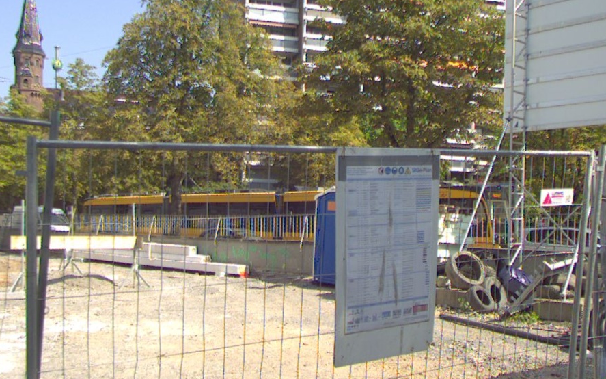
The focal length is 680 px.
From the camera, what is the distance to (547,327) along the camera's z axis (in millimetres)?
10222

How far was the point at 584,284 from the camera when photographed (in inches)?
178

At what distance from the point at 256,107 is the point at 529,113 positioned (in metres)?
14.9

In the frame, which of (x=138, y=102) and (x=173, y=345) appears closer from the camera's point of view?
(x=173, y=345)

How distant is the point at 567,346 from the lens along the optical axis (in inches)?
346

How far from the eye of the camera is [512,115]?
46.0 feet

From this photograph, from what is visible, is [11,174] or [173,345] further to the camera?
[11,174]

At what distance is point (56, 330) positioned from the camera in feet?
30.3

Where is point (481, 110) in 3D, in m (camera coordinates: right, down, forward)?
(4.87, -2.06, 19.03)

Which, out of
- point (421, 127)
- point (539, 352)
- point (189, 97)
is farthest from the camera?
point (189, 97)

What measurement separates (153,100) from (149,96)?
2.14m

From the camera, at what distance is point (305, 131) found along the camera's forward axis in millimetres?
47571

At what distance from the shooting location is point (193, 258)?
22223 mm

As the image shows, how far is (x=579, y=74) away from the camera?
13702mm

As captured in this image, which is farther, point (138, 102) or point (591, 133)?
point (591, 133)

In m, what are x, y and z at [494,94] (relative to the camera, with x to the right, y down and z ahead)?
(5.29, -2.50, 19.33)

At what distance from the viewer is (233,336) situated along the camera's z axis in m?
9.04

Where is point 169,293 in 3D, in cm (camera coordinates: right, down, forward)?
(-293, 219, 1457)

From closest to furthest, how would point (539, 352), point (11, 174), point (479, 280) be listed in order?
point (539, 352)
point (479, 280)
point (11, 174)

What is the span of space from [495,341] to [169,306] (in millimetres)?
5782

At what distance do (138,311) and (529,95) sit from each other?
896cm

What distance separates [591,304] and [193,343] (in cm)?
525

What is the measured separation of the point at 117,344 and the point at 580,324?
5.77 meters
